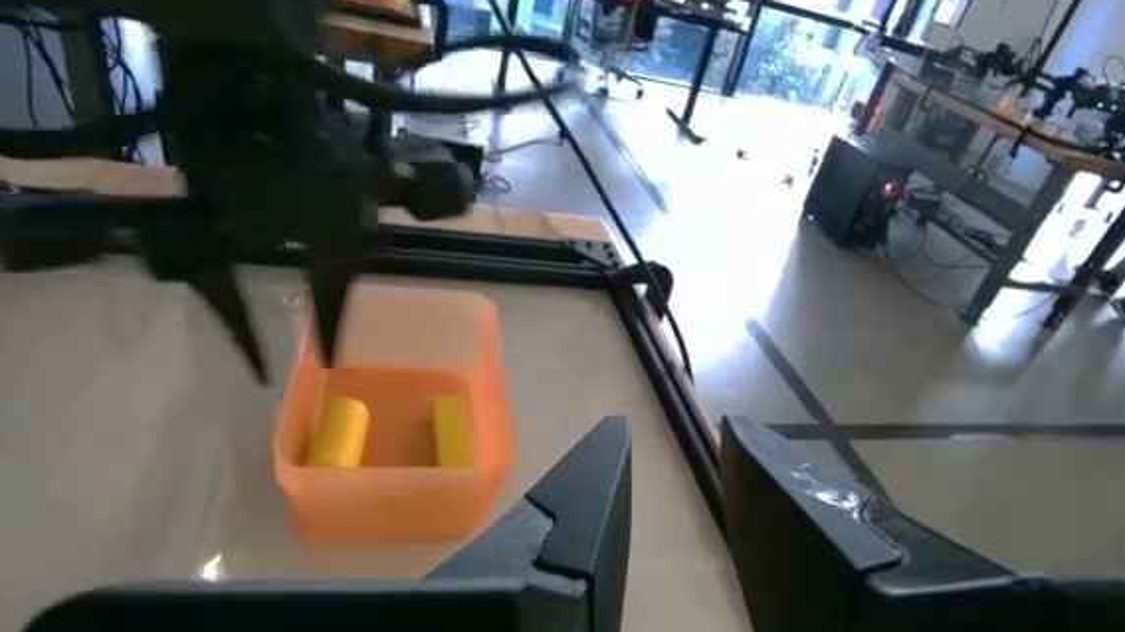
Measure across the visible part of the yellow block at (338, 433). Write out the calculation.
Actual span ~ 2.9 cm
Edges: (317, 430), (366, 439)
Span in pixels = sqrt((366 - 317)**2 + (439 - 430)**2) = 50 px
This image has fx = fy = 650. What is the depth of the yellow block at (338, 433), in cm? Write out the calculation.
Depth = focal length * actual span / span in pixels = 650 * 2.9 / 50 = 37.7 cm
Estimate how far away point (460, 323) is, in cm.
48.5
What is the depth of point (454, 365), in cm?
49.9
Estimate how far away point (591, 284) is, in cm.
67.1
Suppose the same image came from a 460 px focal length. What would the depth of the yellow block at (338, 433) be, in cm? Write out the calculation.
Depth = focal length * actual span / span in pixels = 460 * 2.9 / 50 = 26.7 cm
